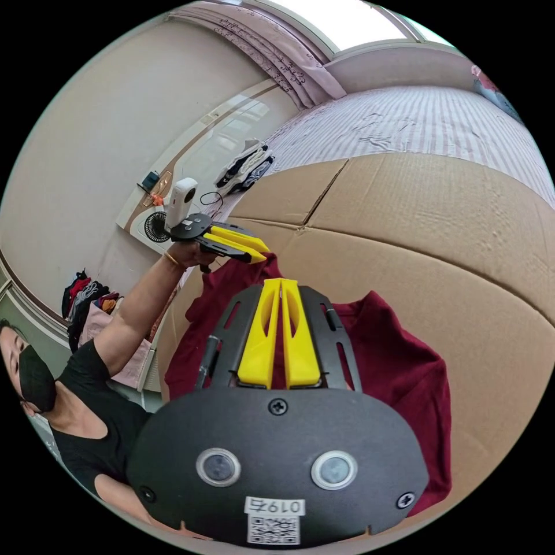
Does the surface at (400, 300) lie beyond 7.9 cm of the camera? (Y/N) Y
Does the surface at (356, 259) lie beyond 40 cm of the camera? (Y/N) N
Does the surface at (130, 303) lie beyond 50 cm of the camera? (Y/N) N
